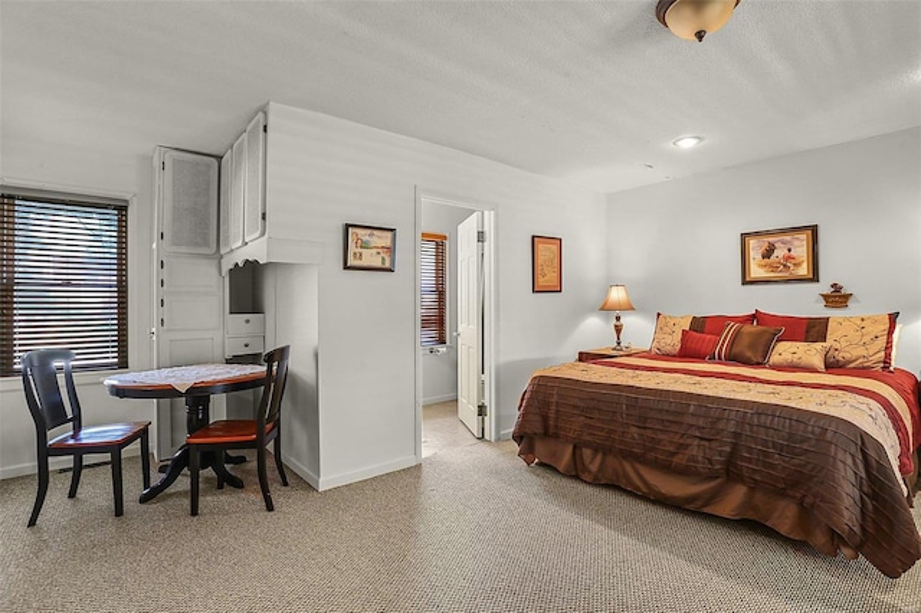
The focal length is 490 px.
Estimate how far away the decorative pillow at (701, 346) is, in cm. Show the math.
Endpoints: (680, 341), (716, 348)
Physical span: about 29.9 cm
Apparent span = sqrt((716 - 680)^2 + (348 - 341)^2) = 37 px
Distance = focal length * physical span / apparent span = 490 * 29.9 / 37 = 396.0 cm
